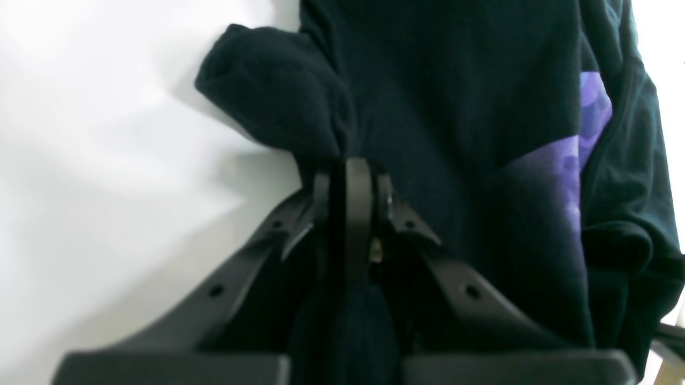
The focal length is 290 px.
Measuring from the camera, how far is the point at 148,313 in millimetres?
100

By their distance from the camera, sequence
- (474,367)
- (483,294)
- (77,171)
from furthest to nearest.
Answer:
1. (77,171)
2. (483,294)
3. (474,367)

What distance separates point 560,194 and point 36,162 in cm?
21.2

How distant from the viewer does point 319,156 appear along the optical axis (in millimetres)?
108

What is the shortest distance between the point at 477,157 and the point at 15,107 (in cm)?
18.6

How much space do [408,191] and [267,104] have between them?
0.069 metres

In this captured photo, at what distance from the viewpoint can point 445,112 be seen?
0.148 metres

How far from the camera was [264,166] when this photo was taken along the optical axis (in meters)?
0.119

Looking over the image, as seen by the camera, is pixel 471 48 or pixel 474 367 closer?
pixel 474 367

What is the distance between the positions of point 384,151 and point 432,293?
7.5cm

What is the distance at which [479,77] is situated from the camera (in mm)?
150

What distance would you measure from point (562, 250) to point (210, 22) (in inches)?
7.31

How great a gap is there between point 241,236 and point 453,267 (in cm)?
8.0

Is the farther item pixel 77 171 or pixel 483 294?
pixel 77 171

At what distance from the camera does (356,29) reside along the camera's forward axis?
131 millimetres

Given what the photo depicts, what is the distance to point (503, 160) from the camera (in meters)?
0.152

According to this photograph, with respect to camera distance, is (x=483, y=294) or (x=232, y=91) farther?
(x=232, y=91)

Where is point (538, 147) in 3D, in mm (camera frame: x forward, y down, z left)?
(149, -25, -98)

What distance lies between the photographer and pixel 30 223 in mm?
91

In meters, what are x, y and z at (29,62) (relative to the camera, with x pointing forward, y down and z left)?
(0.095, -0.044, 0.107)

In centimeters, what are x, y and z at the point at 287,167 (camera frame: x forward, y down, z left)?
(12.2, -1.2, 2.6)

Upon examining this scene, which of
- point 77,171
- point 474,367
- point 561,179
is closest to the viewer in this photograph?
point 474,367

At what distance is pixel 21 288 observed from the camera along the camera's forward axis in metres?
0.088
